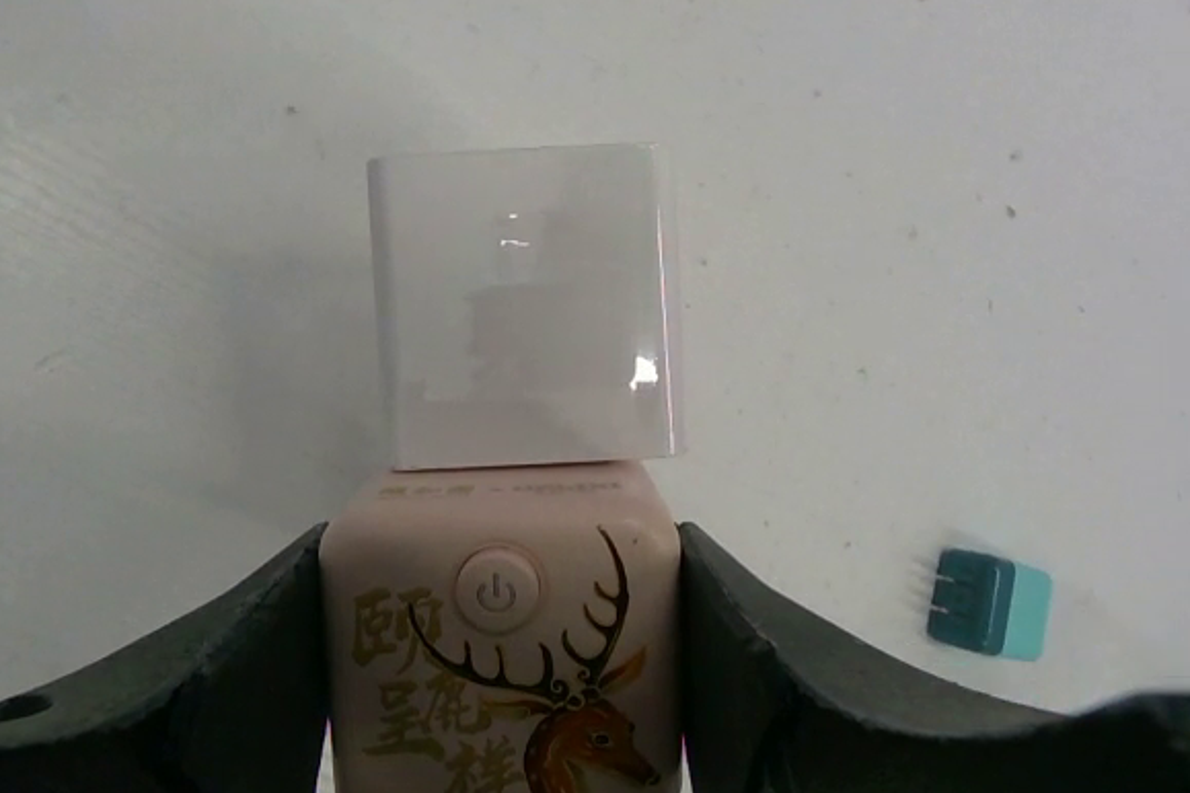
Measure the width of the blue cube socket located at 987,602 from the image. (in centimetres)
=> 4.8 centimetres.
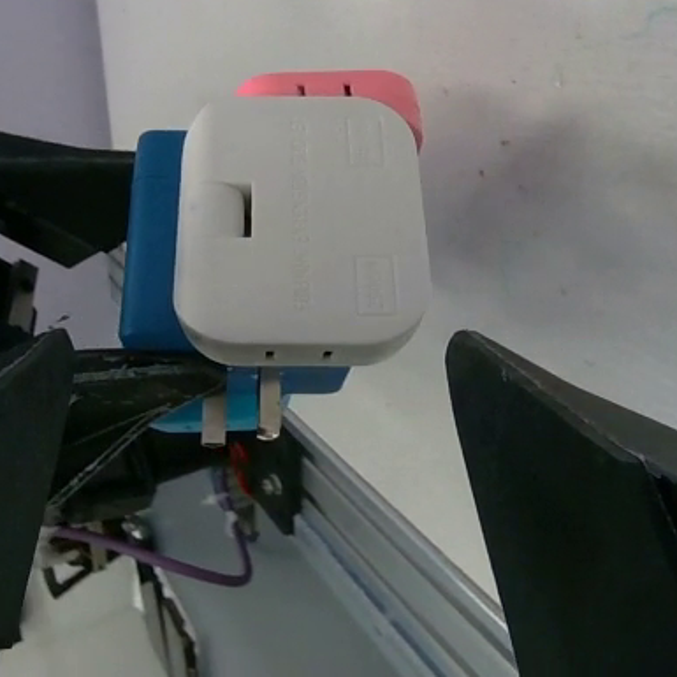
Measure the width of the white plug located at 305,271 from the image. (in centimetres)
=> 5.5 centimetres.
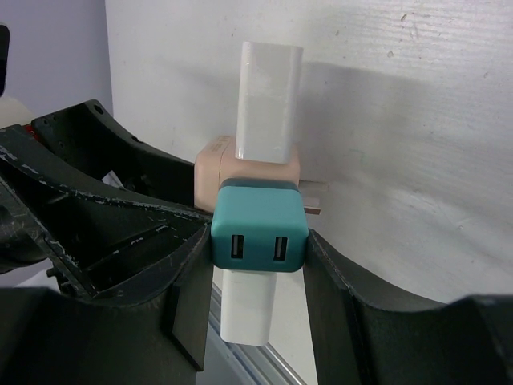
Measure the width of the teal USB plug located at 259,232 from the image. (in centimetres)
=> 3.8 centimetres.
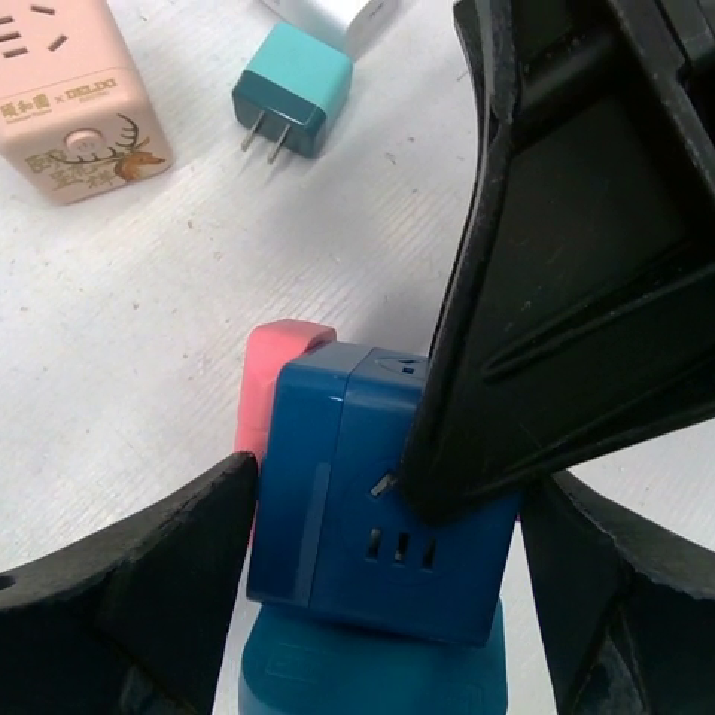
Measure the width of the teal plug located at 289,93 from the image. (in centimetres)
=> 4.3 centimetres.
